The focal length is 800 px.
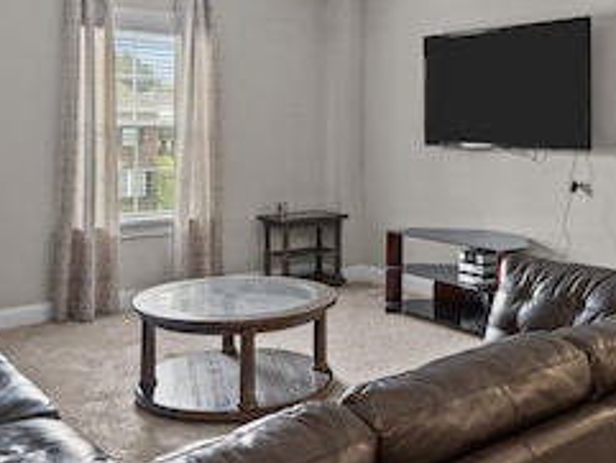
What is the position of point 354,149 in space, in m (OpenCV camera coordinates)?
(0.40, -0.70, 6.67)

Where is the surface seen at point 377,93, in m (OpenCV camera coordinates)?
(0.59, -1.16, 6.55)

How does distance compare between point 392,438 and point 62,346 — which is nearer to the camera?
point 392,438

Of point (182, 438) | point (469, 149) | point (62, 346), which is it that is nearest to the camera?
point (182, 438)

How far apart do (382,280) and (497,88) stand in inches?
78.7

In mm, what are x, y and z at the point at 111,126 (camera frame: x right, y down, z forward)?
(-1308, -720, 5421)

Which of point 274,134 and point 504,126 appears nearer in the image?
point 504,126

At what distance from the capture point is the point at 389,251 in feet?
19.4

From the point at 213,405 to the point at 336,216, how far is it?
2.89 metres

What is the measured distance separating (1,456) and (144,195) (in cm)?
380

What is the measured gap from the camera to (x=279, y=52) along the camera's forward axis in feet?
20.9

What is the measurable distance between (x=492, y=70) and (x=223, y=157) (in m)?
2.13

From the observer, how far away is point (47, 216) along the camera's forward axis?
17.5 feet

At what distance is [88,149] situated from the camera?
5.37 meters

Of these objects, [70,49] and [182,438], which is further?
[70,49]

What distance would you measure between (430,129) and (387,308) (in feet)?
4.54

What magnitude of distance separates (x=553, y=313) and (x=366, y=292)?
364cm

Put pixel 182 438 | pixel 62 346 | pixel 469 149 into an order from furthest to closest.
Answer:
pixel 469 149, pixel 62 346, pixel 182 438

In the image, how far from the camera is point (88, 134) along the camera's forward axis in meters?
5.35

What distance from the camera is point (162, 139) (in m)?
5.89

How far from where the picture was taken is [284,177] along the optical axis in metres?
6.48

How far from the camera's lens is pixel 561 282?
2685mm

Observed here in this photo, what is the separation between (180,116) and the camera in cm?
588
